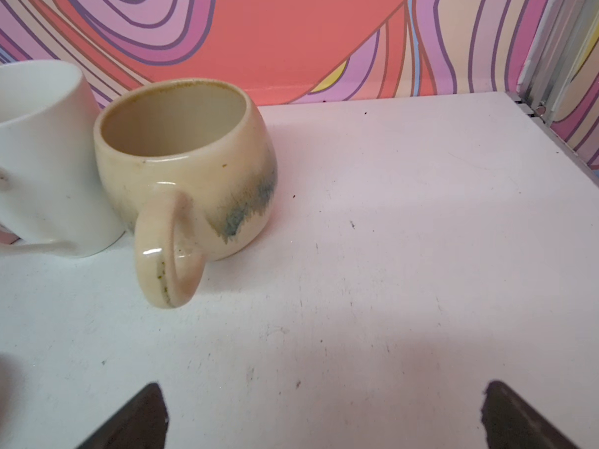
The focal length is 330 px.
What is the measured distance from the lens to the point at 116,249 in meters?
0.245

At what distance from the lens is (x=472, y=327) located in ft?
0.606

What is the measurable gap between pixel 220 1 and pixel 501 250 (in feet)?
1.121

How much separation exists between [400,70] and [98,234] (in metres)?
0.344

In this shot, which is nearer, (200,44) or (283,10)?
(283,10)

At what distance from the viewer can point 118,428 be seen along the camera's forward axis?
3.15 inches

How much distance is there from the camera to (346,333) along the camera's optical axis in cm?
18.9

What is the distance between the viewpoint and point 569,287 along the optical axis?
0.196 m

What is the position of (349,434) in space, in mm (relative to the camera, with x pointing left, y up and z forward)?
(-24, -91, 157)

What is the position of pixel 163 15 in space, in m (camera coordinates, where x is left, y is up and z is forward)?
(0.140, 0.206, 0.349)

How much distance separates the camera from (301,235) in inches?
9.44

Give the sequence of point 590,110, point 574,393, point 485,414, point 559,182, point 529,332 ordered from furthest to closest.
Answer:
point 590,110
point 559,182
point 529,332
point 574,393
point 485,414

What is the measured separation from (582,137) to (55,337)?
498 millimetres

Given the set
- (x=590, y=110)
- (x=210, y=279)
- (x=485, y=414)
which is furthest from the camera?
(x=590, y=110)

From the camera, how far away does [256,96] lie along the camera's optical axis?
403 millimetres

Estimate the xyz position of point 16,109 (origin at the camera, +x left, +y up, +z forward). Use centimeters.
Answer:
(17.9, 6.9, 21.9)

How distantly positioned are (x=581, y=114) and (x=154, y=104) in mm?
425

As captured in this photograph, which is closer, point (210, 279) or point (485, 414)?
point (485, 414)

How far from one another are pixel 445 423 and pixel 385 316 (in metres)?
0.056

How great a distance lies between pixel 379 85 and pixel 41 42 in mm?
376

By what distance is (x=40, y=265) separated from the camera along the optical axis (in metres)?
0.241

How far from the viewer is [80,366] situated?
18.9 cm

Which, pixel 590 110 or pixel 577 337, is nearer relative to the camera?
pixel 577 337
